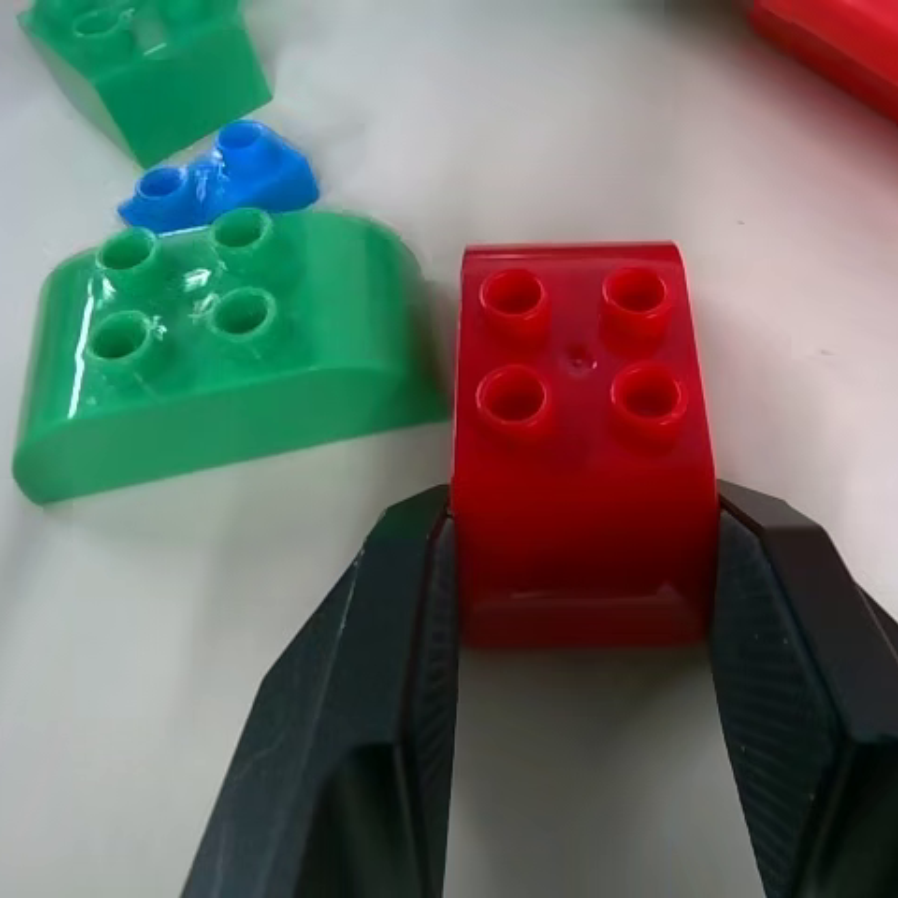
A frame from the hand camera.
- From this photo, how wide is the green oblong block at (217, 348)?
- The real-world width of the green oblong block at (217, 348) is close to 3.3 centimeters.
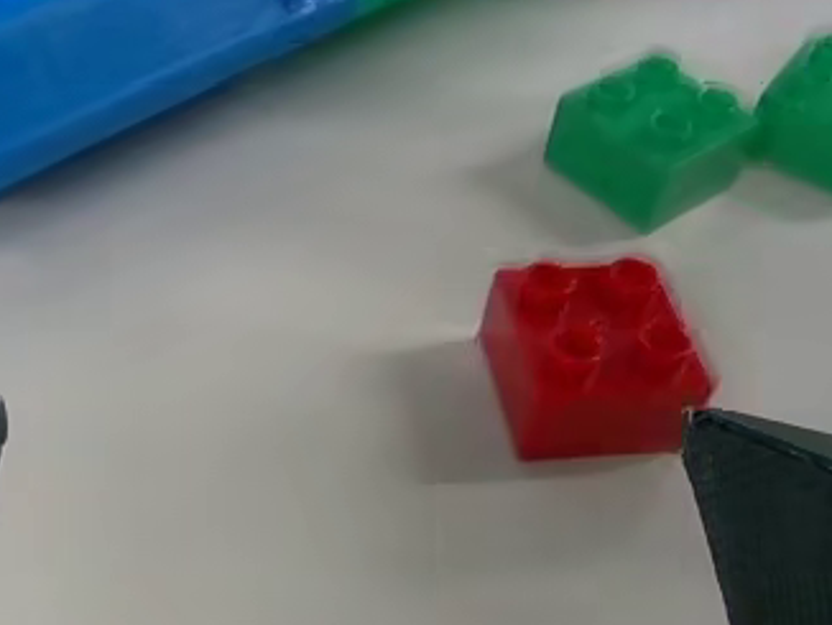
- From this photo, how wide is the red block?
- The real-world width of the red block is close to 3.9 centimeters.
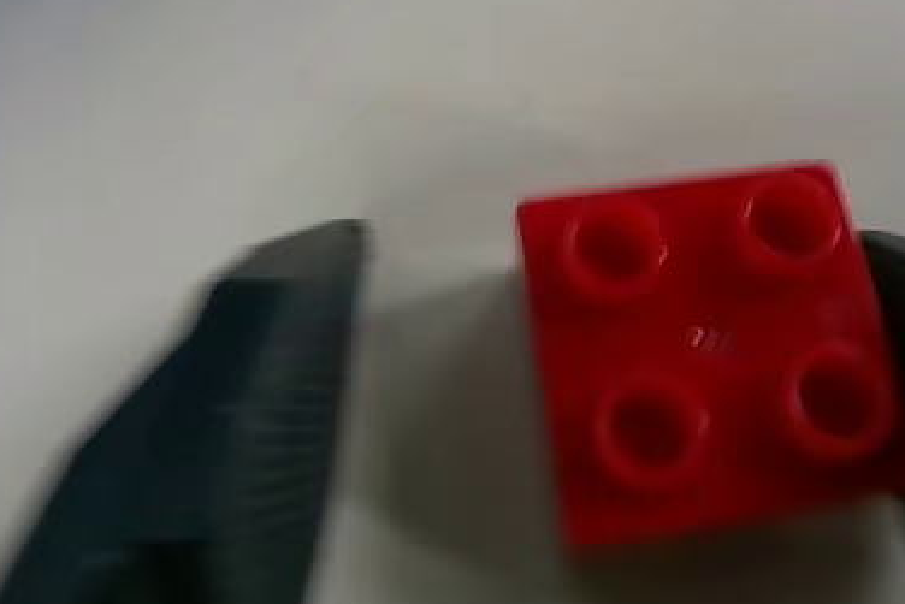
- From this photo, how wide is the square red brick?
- The real-world width of the square red brick is close to 3.2 centimeters.
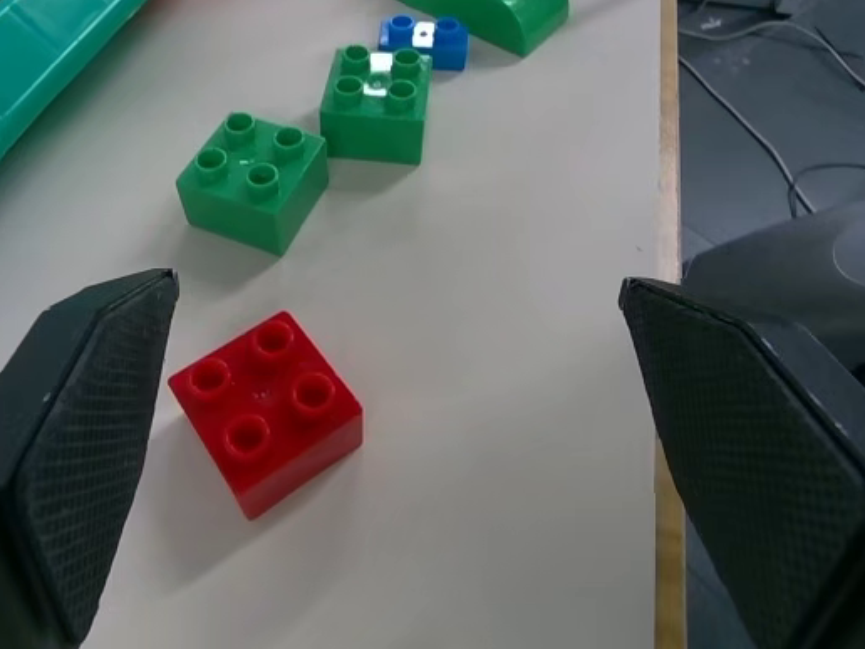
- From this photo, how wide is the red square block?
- The real-world width of the red square block is close to 3.1 centimeters.
